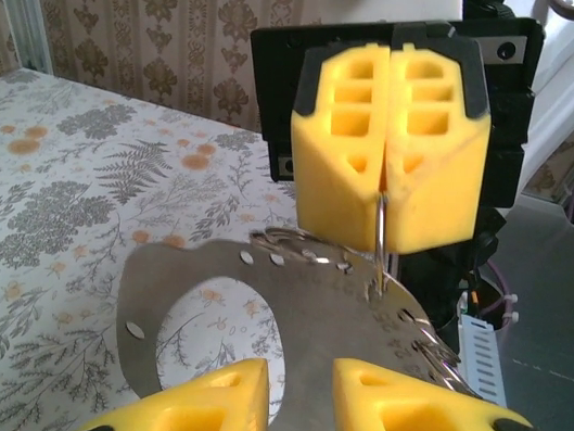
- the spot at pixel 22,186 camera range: 54 cm
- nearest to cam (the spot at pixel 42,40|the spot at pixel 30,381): The spot at pixel 30,381
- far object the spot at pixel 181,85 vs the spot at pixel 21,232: The spot at pixel 181,85
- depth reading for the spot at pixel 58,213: 52 cm
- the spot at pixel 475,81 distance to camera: 11 cm
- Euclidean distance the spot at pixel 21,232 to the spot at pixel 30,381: 19 cm
